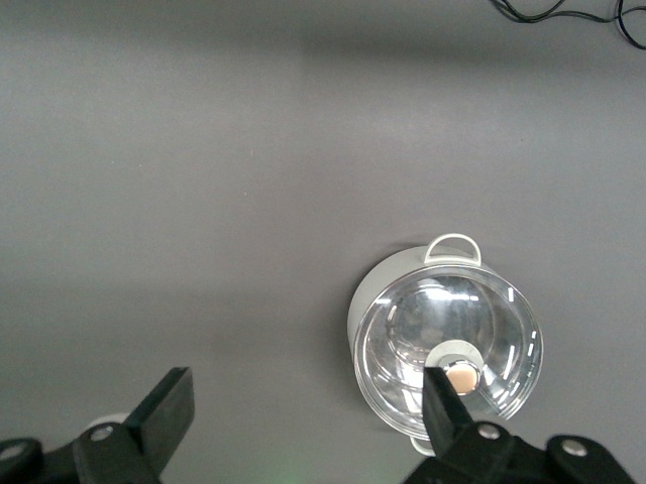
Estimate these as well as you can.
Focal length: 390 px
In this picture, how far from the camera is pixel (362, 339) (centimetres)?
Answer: 50.1 cm.
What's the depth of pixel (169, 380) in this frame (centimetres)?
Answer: Approximately 13.7 cm.
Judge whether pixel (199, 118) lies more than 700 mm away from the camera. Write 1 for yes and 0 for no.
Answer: 0
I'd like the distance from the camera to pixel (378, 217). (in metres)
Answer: Its depth is about 0.600 m.
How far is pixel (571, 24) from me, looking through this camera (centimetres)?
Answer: Estimated at 55.0 cm.
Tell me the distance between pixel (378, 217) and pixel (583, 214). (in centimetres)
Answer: About 31.6 cm, straight-line.
